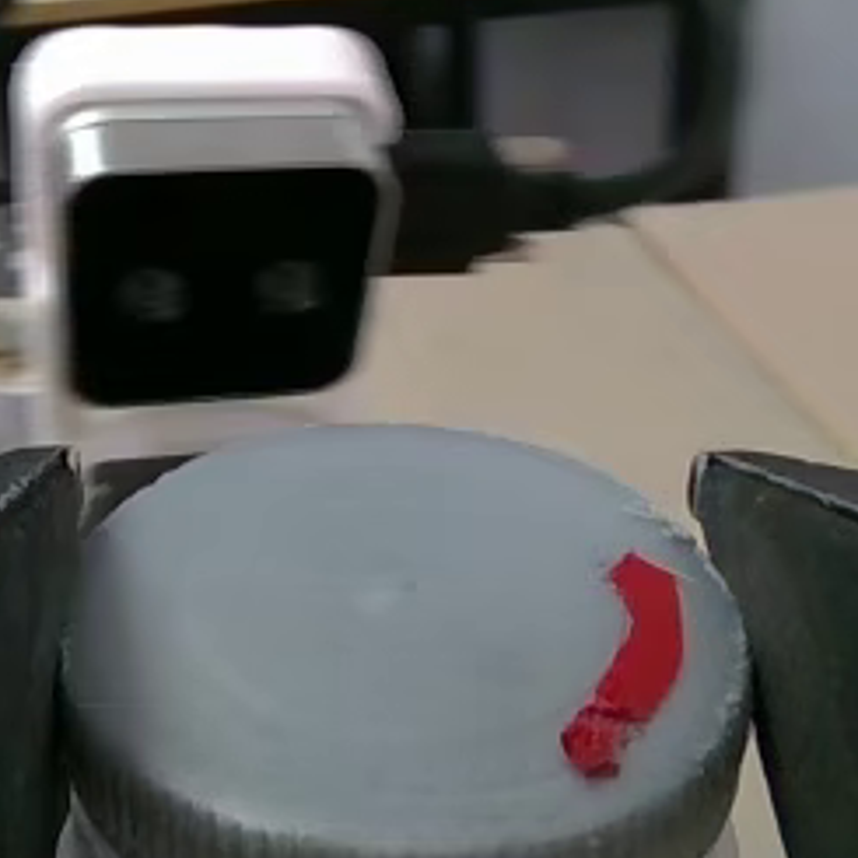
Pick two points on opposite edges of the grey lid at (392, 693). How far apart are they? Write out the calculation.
Physical size ≈ 4.2 cm
Opposite edges: (68, 693), (744, 693)
Size in pixels = 744 - 68 = 676 px
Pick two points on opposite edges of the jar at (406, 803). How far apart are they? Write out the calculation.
Physical size ≈ 4.0 cm
Opposite edges: (76, 797), (731, 810)
Size in pixels = √((731 - 76)² + (810 - 797)²) = 655 px
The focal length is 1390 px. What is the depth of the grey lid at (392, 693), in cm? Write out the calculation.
Depth = focal length · physical size / size in pixels = 1390 · 4.2 / 676 = 8.6 cm
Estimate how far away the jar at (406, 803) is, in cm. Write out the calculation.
Depth = focal length · physical size / size in pixels = 1390 · 4.0 / 655 = 8.5 cm
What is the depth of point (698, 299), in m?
0.599
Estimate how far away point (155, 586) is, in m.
0.093
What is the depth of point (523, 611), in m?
0.090
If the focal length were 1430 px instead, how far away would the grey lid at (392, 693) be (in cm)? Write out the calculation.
Depth = focal length · physical size / size in pixels = 1430 · 4.2 / 676 = 8.9 cm
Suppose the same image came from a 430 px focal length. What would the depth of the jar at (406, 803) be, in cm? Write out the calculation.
Depth = focal length · physical size / size in pixels = 430 · 4.0 / 655 = 2.6 cm
